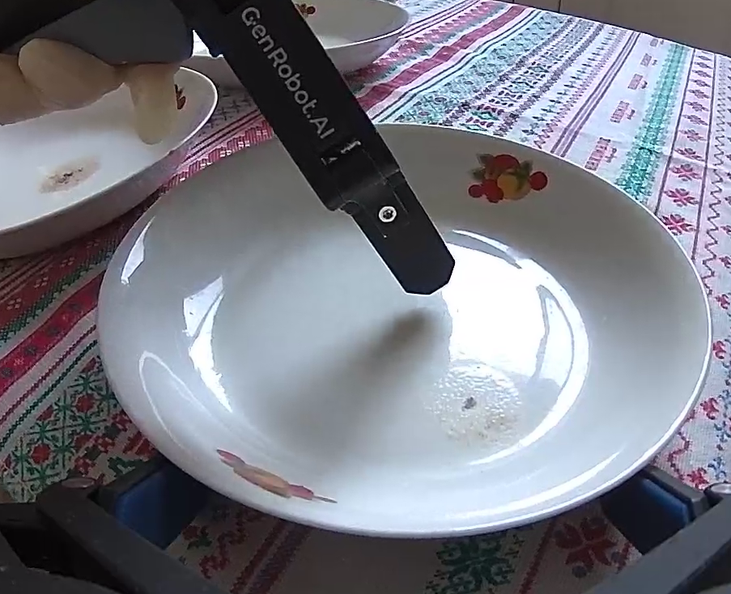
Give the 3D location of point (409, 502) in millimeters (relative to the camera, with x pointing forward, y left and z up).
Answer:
(136, -10, -48)

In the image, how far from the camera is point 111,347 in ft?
0.45

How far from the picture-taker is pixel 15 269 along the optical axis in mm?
228

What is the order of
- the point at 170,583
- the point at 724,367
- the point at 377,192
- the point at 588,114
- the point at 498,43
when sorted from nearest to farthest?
the point at 170,583, the point at 377,192, the point at 724,367, the point at 588,114, the point at 498,43

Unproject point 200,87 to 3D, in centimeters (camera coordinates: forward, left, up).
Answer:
(29.8, 8.8, 11.0)

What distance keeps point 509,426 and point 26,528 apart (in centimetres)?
11.5

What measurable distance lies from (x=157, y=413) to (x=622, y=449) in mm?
101

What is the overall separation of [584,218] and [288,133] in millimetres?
120

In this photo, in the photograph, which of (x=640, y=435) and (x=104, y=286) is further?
(x=104, y=286)

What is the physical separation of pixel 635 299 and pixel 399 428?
0.08 meters

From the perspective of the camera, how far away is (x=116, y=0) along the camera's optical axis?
15.1 centimetres

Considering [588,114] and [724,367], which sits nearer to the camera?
[724,367]

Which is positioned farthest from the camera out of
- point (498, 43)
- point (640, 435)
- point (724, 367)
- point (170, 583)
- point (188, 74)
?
point (498, 43)

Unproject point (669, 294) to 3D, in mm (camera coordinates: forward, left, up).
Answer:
(158, -87, 1)

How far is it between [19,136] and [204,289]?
222 millimetres

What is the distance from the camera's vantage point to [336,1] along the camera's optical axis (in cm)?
44.7

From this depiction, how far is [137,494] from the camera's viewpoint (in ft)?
0.33

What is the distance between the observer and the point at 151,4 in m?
0.15

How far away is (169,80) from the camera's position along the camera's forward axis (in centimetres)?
17.8

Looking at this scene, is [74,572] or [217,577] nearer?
[74,572]

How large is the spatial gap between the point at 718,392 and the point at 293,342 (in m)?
0.14

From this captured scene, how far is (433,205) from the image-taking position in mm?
237

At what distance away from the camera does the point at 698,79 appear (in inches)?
15.77
